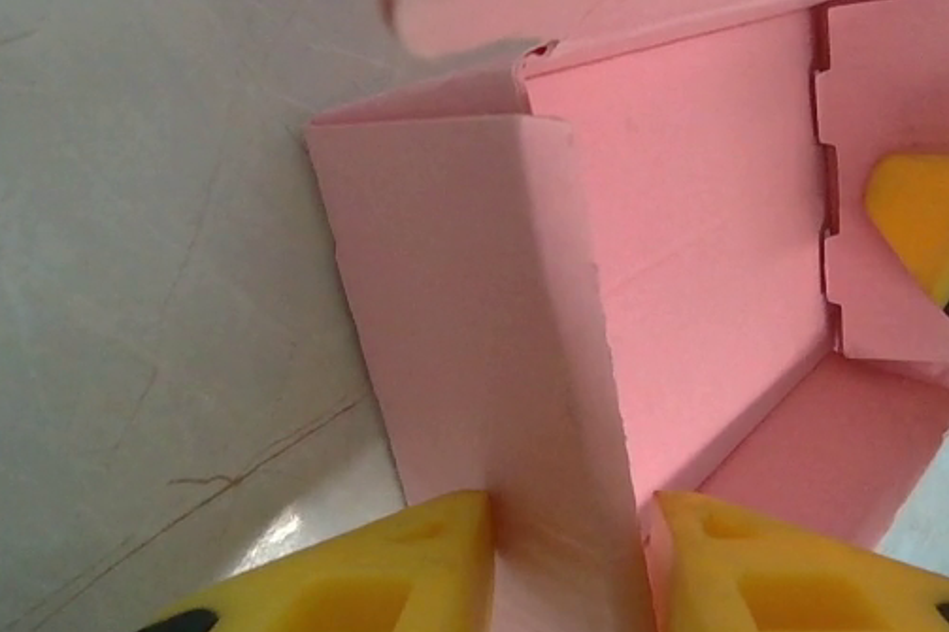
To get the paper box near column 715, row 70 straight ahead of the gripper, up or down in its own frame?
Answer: Up.
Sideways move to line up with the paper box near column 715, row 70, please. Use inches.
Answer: 1.3 inches right.
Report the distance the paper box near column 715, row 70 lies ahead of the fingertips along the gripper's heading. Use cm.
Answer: About 9.2 centimeters.
